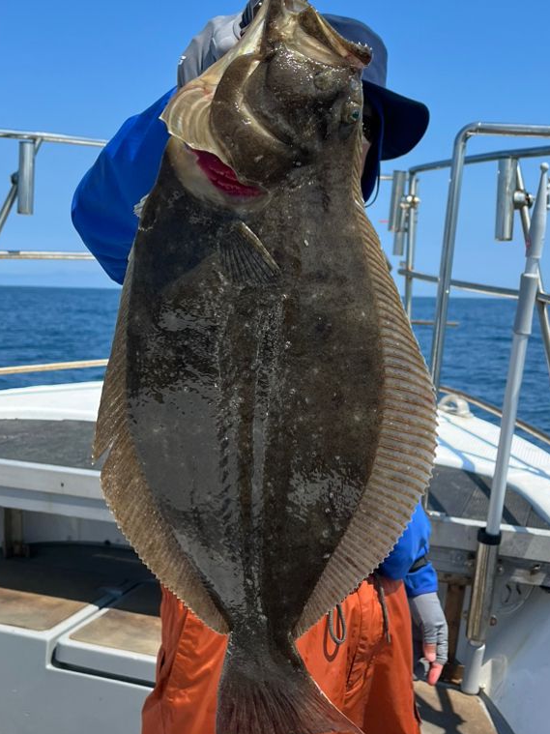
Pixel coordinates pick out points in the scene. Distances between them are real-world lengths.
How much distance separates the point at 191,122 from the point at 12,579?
3503 millimetres

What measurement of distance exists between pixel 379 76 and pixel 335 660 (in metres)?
1.39

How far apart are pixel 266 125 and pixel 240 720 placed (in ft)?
3.64

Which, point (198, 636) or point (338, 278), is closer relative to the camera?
point (338, 278)

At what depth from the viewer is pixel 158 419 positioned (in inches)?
60.5

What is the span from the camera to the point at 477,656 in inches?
134

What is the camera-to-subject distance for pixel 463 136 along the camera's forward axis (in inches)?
126

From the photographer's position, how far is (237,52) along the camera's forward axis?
4.66 feet

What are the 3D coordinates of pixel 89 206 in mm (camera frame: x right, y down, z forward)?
(-444, -385, 1944)

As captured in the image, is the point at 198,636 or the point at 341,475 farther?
the point at 198,636

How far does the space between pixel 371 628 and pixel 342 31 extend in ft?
4.83

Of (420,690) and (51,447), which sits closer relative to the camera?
(420,690)

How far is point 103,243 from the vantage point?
79.8 inches

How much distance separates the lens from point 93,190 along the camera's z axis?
191 cm

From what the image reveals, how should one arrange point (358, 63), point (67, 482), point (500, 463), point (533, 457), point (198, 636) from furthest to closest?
1. point (533, 457)
2. point (67, 482)
3. point (500, 463)
4. point (198, 636)
5. point (358, 63)

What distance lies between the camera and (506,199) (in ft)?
11.2

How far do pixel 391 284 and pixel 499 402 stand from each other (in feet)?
49.6

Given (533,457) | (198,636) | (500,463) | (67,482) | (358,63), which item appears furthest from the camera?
(533,457)

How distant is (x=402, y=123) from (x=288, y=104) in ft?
2.08

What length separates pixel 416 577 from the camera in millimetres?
2413

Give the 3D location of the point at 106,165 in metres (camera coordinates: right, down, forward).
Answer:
(-0.38, -0.46, 1.83)

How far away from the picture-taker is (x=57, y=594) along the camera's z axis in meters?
4.08

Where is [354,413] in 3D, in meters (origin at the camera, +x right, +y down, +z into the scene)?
(0.15, 0.09, 1.50)
